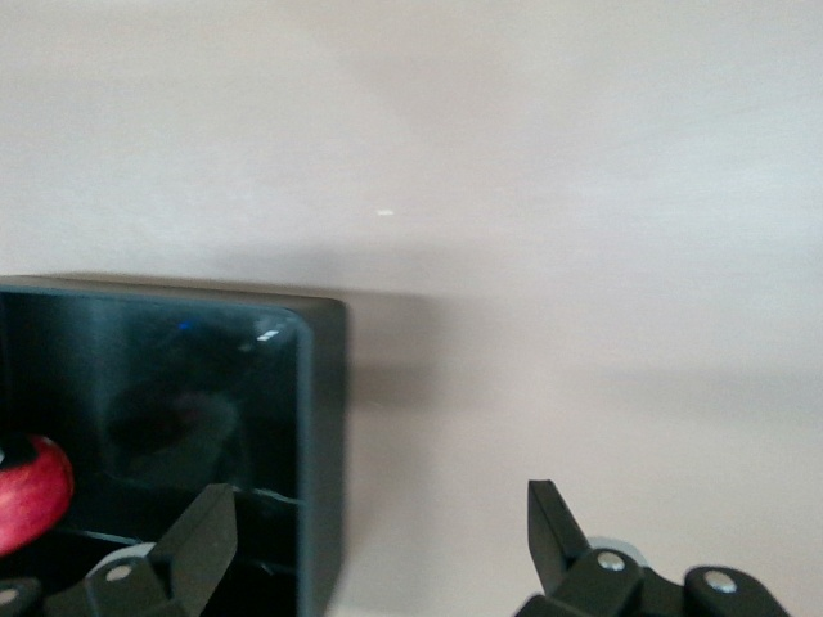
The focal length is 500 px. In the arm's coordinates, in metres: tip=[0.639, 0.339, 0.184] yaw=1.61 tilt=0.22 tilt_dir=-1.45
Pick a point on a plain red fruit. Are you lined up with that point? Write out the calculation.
Plain red fruit: at (39, 487)
Going straight down, the gripper lands at: (455, 360)
Error right in the picture: about -0.279 m
Error up in the picture: about -0.084 m
Picture right, in the arm's axes = (cos(yaw), sin(yaw)) = (cos(1.61), sin(1.61)) = (-0.039, 0.999)
Picture up, in the arm's axes = (-sin(yaw), cos(yaw)) = (-0.999, -0.039)
Move = error right * picture right + error up * picture up = -0.279 * (-0.039, 0.999) + (-0.084) * (-0.999, -0.039) = (0.095, -0.275) m
New position = tip + move = (0.639, 0.339) + (0.095, -0.275) = (0.734, 0.064) m
Length of the move = sqrt(0.095^2 + (-0.275)^2) = 0.291 m
Lined up (within 0.02 m)? 0.291 >= 0.02, so no
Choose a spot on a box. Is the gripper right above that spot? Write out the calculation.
Box: at (172, 391)
Going straight down, the gripper lands at: (455, 360)
Error right in the picture: about -0.206 m
Error up in the picture: about -0.026 m
Picture right, in the arm's axes = (cos(yaw), sin(yaw)) = (cos(1.61), sin(1.61)) = (-0.039, 0.999)
Picture up, in the arm's axes = (-sin(yaw), cos(yaw)) = (-0.999, -0.039)
Move = error right * picture right + error up * picture up = -0.206 * (-0.039, 0.999) + (-0.026) * (-0.999, -0.039) = (0.034, -0.205) m
New position = tip + move = (0.639, 0.339) + (0.034, -0.205) = (0.673, 0.134) m
Length of the move = sqrt(0.034^2 + (-0.205)^2) = 0.208 m
Lined up (within 0.02 m)? 0.208 >= 0.02, so no
